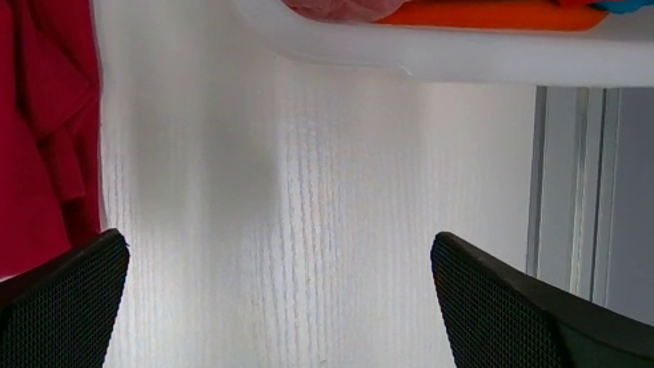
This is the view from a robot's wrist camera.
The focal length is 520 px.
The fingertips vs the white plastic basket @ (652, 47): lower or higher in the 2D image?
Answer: Lower
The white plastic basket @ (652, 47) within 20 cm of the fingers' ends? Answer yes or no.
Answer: Yes
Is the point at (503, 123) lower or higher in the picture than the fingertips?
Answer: Higher
